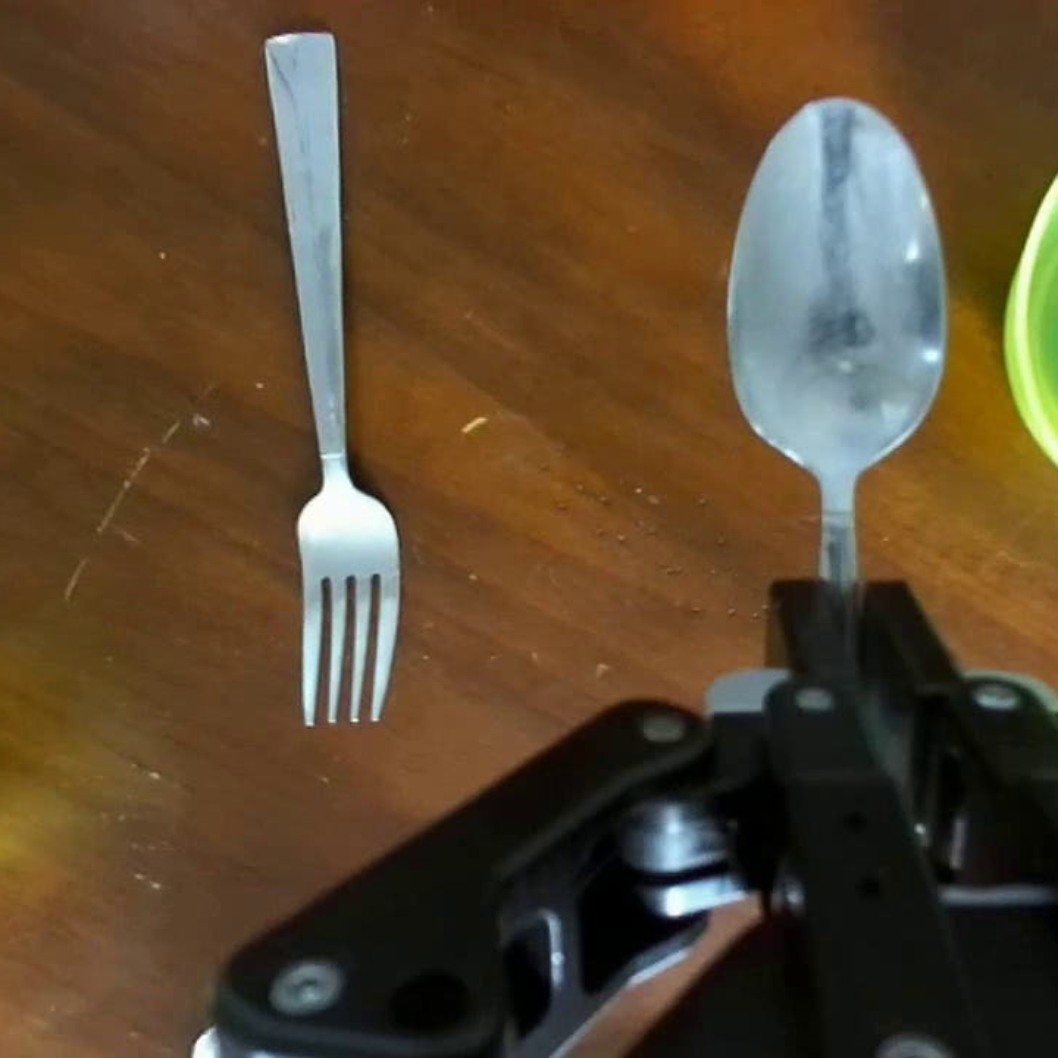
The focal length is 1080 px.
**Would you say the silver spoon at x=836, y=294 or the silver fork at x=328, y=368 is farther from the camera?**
silver fork

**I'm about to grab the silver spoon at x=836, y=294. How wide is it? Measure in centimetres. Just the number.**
3.4

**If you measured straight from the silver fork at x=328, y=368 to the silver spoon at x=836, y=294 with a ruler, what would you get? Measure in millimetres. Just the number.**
173

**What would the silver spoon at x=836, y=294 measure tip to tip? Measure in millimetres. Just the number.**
76

